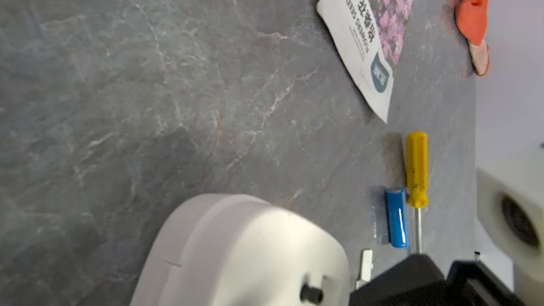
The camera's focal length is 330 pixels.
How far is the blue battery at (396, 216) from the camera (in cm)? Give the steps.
Actual size ≈ 4.8 cm
Edges: (394, 190), (399, 248)
Size in the image = sqrt((399 - 394)^2 + (248 - 190)^2) = 58 px
Depth = focal length * actual size / size in the image = 330 * 4.8 / 58 = 27.3 cm
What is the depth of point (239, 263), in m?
0.099
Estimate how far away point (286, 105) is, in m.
0.176
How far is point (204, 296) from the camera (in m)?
0.095
